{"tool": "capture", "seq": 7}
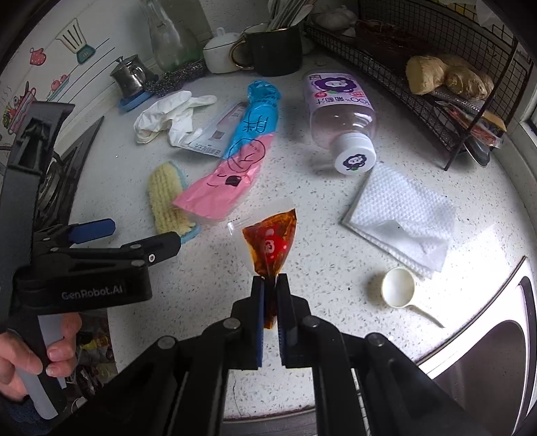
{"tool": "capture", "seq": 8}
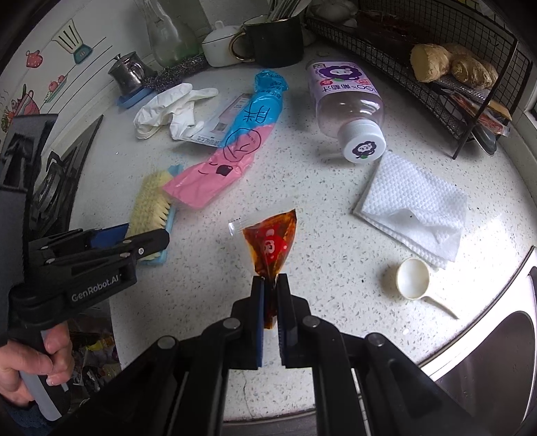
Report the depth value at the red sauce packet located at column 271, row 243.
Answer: around 11.5 cm
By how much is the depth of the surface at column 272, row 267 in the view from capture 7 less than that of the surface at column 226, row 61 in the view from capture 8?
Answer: 19.2 cm
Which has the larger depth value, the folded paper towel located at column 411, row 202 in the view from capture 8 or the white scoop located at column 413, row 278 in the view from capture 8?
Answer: the folded paper towel
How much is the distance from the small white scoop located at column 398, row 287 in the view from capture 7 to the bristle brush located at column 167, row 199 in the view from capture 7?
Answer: around 21.0 cm
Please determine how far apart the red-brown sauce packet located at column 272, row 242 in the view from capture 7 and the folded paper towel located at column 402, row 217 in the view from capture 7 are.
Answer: around 11.6 cm
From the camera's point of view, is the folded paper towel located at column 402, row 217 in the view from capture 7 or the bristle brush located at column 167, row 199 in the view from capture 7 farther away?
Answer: the bristle brush
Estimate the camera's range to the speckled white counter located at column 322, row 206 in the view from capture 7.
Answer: around 17.7 cm
